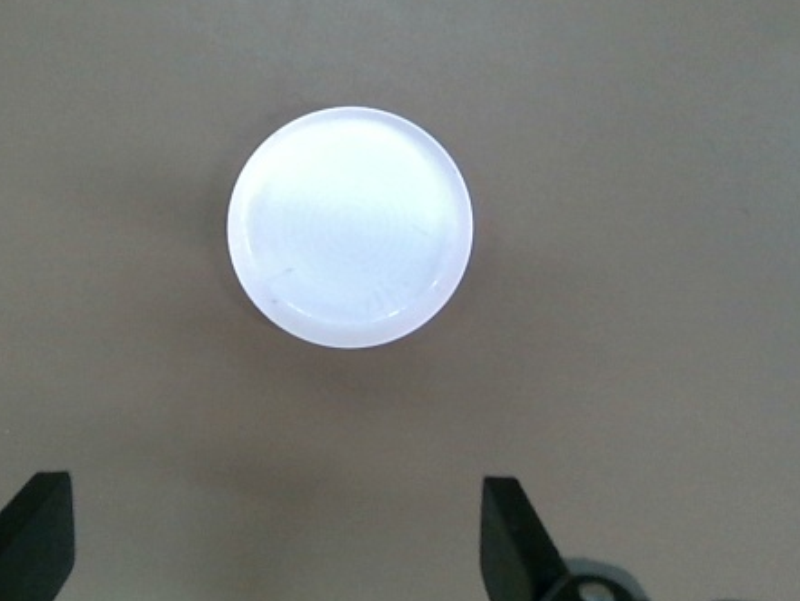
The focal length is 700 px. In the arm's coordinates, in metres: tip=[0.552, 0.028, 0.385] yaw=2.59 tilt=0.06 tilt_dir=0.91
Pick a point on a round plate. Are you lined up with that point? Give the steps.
Round plate: pixel (352, 227)
Going straight down, the gripper lands at: (314, 229)
Gap right in the picture ≈ 0.029 m
Gap up in the picture ≈ 0.001 m
Picture right, in the arm's axes = (cos(yaw), sin(yaw)) = (cos(2.59), sin(2.59)) = (-0.852, 0.524)
Picture up, in the arm's axes = (-sin(yaw), cos(yaw)) = (-0.524, -0.852)
Move = gap right × picture right + gap up × picture up = 0.029 × (-0.852, 0.524) + 0.001 × (-0.524, -0.852) = (-0.025, 0.014) m
Target = tip + move = (0.552, 0.028) + (-0.025, 0.014) = (0.527, 0.042) m
Length of the move = √((-0.025)² + 0.014²) = 0.029 m
Lined up (within 0.02 m)? 0.029 ≥ 0.02, so no
